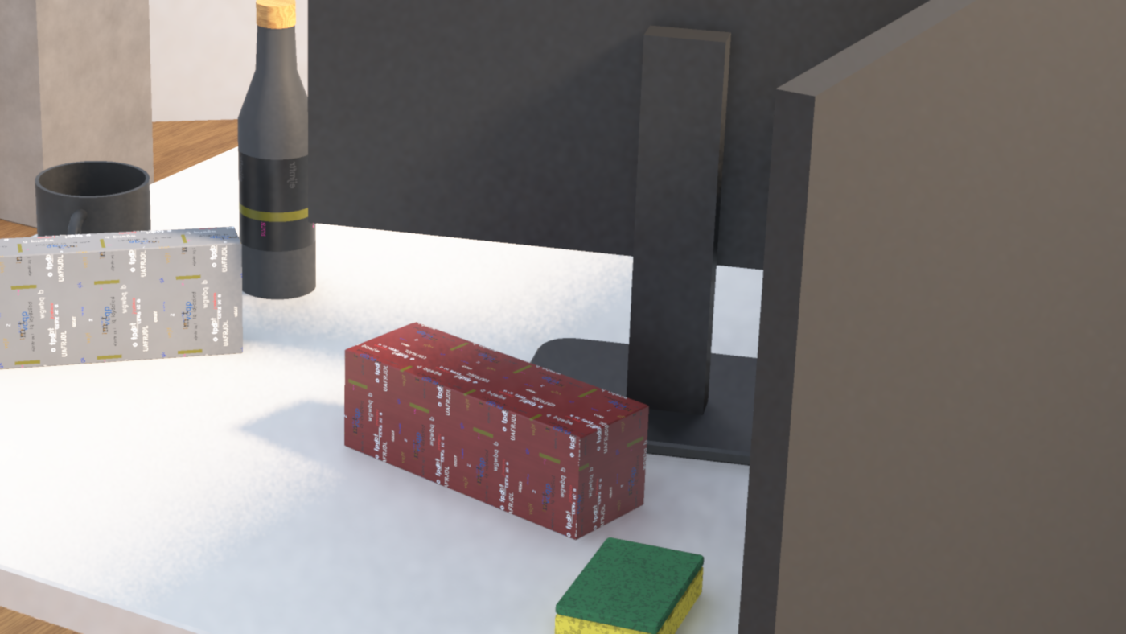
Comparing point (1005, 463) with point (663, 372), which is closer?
point (1005, 463)

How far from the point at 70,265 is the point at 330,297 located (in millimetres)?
242

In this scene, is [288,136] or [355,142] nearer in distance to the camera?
[355,142]

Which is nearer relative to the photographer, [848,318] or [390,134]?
[848,318]

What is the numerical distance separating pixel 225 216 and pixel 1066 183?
83.1 cm

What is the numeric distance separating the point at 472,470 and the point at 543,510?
0.06 metres

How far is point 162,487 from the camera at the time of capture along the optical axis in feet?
5.41

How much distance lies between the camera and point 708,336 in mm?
1743

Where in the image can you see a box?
(496, 428)

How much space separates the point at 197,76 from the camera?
485.8 cm

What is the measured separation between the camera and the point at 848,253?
1241 millimetres

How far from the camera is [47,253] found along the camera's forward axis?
179.5cm

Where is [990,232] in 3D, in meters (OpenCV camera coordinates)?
(0.245, -0.048, 1.441)

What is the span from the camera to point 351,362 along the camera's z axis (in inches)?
66.55

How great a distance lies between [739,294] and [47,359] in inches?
21.64

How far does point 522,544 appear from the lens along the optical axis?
1.59m

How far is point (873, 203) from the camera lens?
1257 mm

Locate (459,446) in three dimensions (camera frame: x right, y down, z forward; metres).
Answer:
(-0.068, 0.084, 1.644)
